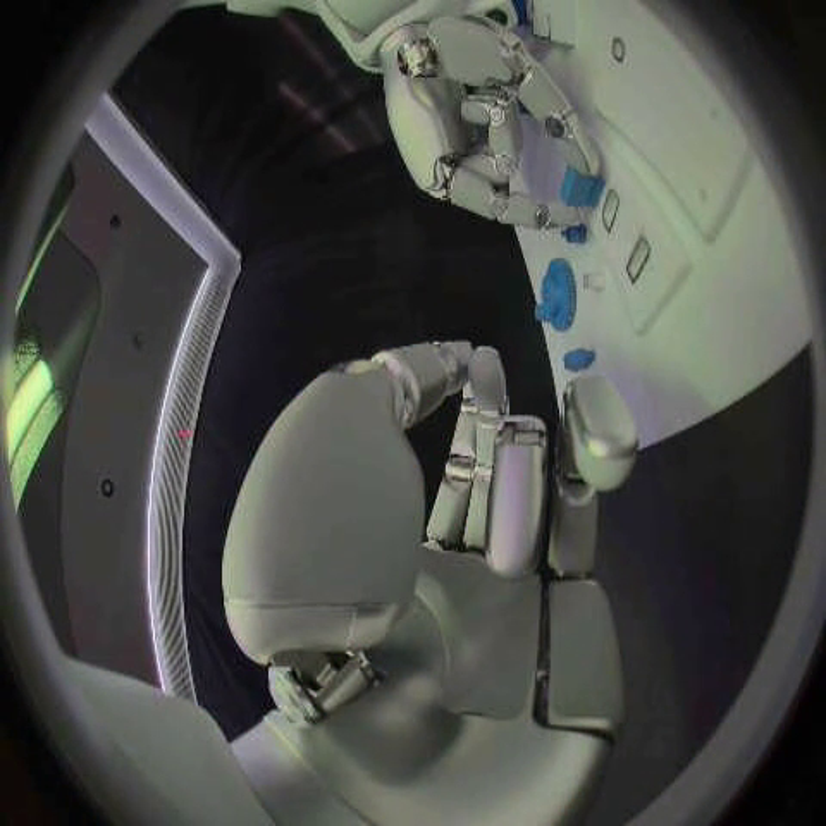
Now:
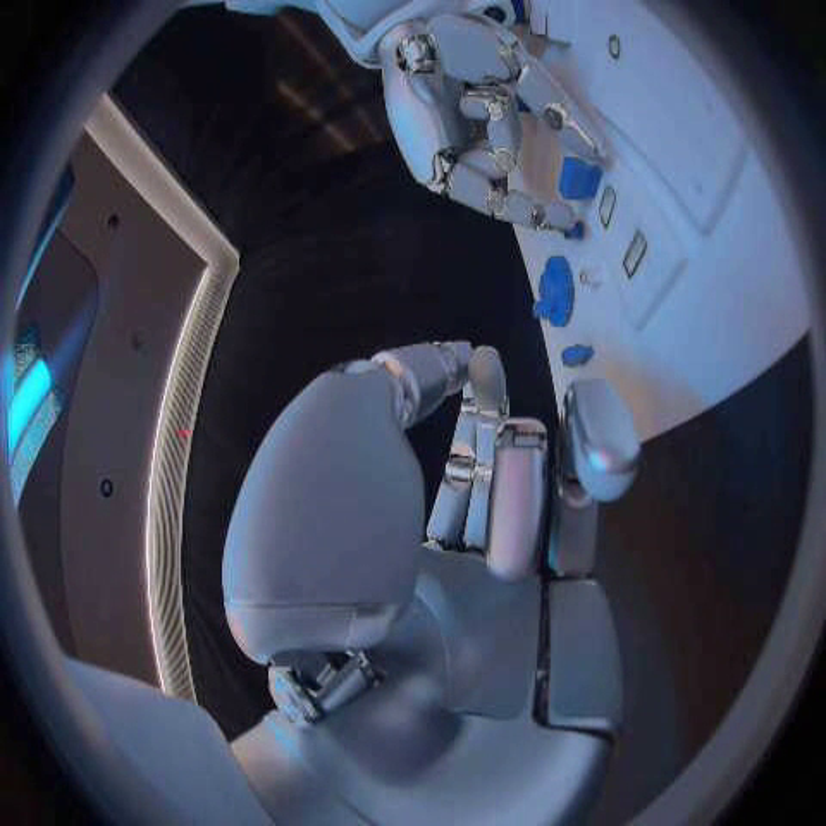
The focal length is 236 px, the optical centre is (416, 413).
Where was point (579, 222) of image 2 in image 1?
[581, 226]
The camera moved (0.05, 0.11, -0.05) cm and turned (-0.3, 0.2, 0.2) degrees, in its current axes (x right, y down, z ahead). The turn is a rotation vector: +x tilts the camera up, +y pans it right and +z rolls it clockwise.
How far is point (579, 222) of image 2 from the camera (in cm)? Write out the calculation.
Same point in image 1: (581, 226)
Lens distortion: too large to triangulate
Estimated depth: about 13.4 cm
